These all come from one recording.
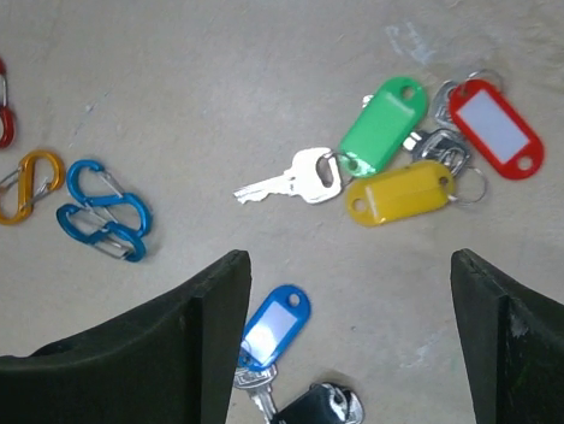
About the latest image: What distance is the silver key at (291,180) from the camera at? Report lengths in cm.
roughly 22.0 centimeters
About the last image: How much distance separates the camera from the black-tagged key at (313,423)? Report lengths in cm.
roughly 22.5 centimeters
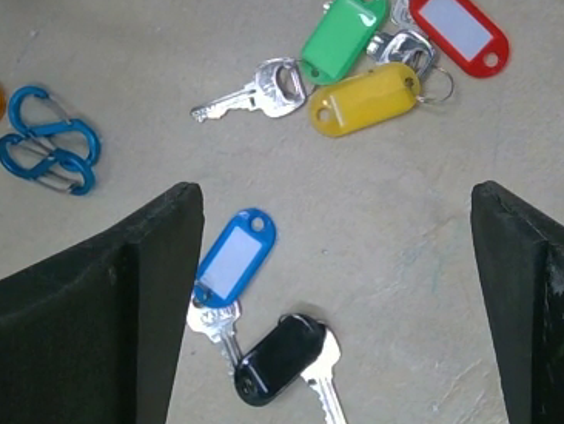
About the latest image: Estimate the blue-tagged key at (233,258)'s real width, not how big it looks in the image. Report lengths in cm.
roughly 2.3 centimeters
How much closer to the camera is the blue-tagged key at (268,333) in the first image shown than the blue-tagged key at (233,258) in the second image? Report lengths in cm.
3.7 centimeters
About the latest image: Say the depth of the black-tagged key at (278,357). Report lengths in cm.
roughly 25.8 centimeters
